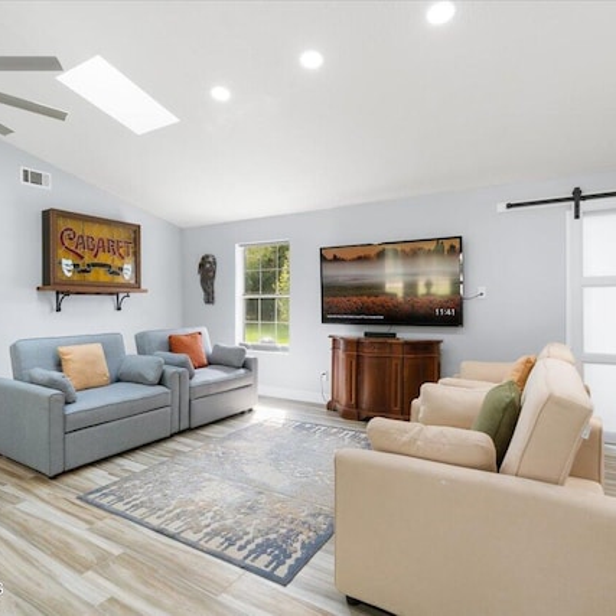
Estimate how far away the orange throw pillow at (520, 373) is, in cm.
244.3
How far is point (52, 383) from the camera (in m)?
3.092
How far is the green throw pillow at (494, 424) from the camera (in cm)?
171.3
